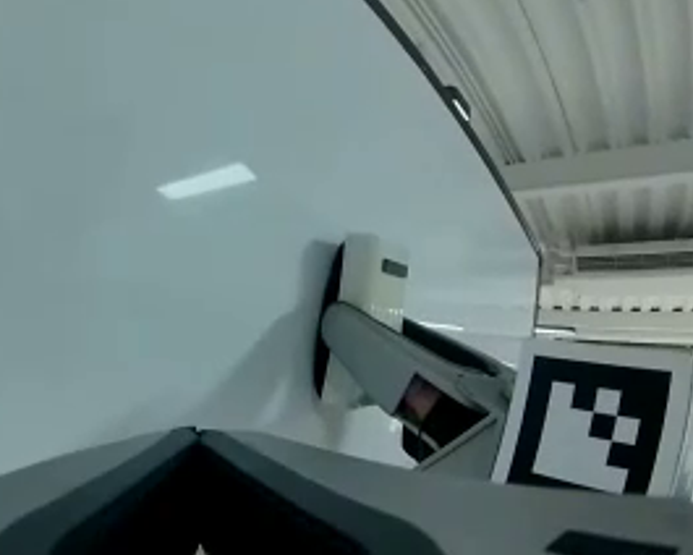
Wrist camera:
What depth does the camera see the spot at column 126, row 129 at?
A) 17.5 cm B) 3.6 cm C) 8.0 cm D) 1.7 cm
A
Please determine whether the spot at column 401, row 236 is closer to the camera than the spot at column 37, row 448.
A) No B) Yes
A
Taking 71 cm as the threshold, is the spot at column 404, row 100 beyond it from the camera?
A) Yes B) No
B
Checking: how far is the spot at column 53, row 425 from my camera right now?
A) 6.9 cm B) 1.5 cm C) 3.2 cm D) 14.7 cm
D
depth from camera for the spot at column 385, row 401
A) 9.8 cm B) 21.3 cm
B
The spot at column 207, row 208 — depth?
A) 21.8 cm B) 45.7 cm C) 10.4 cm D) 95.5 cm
A
